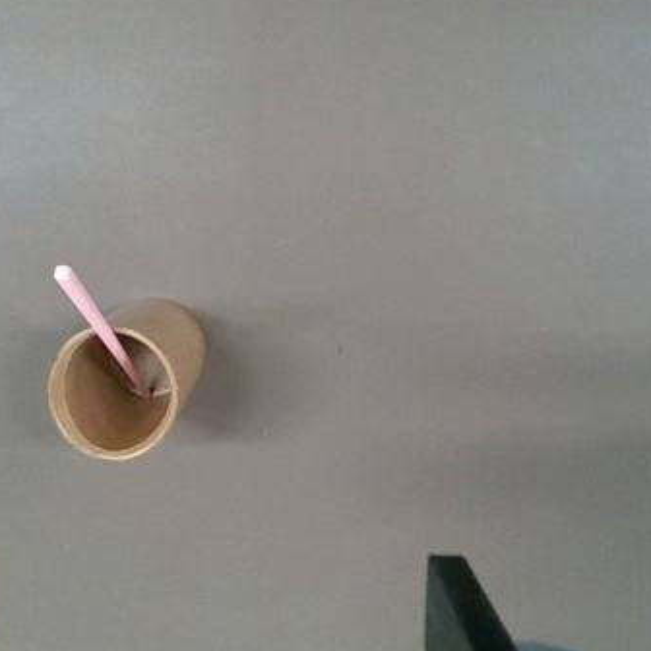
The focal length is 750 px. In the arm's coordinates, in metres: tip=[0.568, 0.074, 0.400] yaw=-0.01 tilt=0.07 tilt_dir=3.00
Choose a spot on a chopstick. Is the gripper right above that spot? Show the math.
Chopstick: at (86, 310)
Where the gripper would land: (278, 319)
Gap right in the picture ≈ -0.099 m
Gap up in the picture ≈ 0.028 m
Picture right, in the arm's axes = (cos(yaw), sin(yaw)) = (cos(-0.01), sin(-0.01)) = (1.000, -0.010)
Picture up, in the arm's axes = (-sin(yaw), cos(yaw)) = (0.010, 1.000)
Move = gap right · picture right + gap up · picture up = -0.099 · (1.000, -0.010) + 0.028 · (0.010, 1.000) = (-0.099, 0.029) m
Goal = tip + move = (0.568, 0.074) + (-0.099, 0.029) = (0.469, 0.103) m
Distance to move = √((-0.099)² + 0.029²) = 0.103 m
Lined up (within 0.02 m)? 0.103 ≥ 0.02, so no
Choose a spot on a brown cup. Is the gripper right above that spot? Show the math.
Brown cup: at (183, 345)
Where the gripper would land: (278, 319)
Gap right in the picture ≈ -0.063 m
Gap up in the picture ≈ -0.009 m
Picture right, in the arm's axes = (cos(yaw), sin(yaw)) = (cos(-0.01), sin(-0.01)) = (1.000, -0.010)
Picture up, in the arm's axes = (-sin(yaw), cos(yaw)) = (0.010, 1.000)
Move = gap right · picture right + gap up · picture up = -0.063 · (1.000, -0.010) + (-0.009) · (0.010, 1.000) = (-0.063, -0.008) m
Goal = tip + move = (0.568, 0.074) + (-0.063, -0.008) = (0.505, 0.066) m
Distance to move = √((-0.063)² + (-0.008)²) = 0.064 m
Lined up (within 0.02 m)? 0.064 ≥ 0.02, so no
